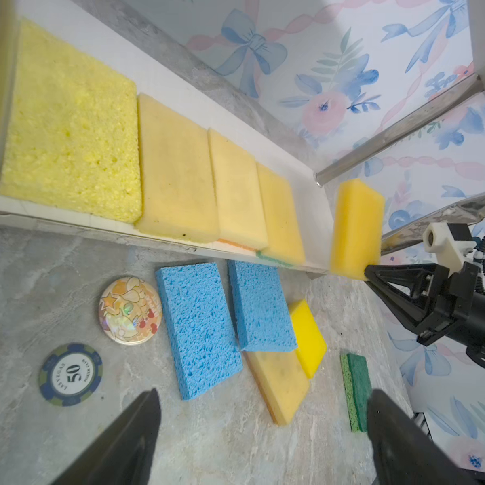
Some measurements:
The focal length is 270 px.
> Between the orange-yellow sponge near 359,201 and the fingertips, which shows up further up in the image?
The orange-yellow sponge near 359,201
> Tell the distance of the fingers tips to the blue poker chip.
18.0 cm
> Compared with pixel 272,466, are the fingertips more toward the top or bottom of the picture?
Top
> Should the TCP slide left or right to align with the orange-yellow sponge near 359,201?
Right
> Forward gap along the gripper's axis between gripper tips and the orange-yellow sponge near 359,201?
28.5 cm
